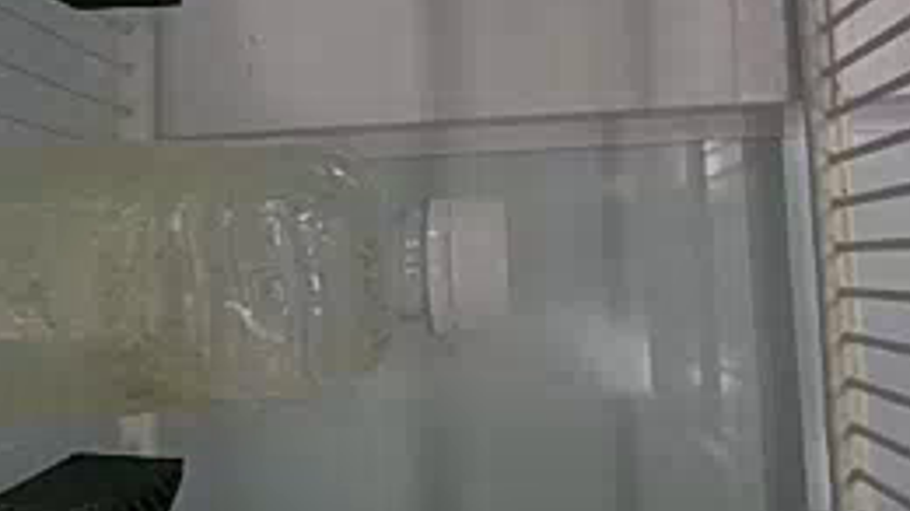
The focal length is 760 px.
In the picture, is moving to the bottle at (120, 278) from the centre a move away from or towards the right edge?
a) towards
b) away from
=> b
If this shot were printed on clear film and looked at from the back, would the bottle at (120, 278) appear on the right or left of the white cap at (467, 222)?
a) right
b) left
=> a
